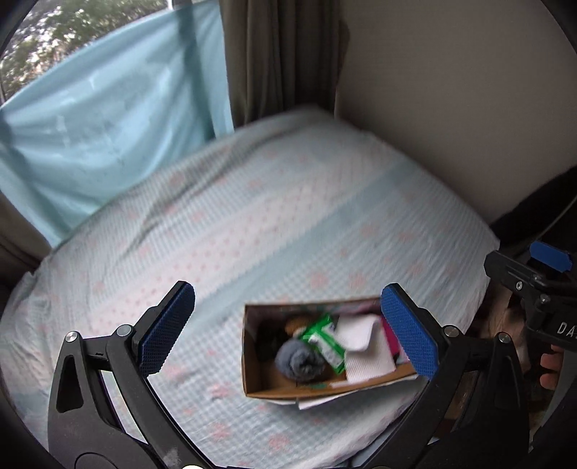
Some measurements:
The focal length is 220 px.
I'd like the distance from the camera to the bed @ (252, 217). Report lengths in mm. 613 mm
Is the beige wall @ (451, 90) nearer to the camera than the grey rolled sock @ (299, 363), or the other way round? the grey rolled sock
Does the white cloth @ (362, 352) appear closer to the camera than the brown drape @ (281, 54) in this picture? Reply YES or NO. YES
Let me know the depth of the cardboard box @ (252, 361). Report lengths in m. 0.34 m
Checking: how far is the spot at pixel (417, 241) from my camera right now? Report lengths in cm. 55 cm
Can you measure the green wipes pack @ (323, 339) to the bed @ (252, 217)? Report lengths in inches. 15 in
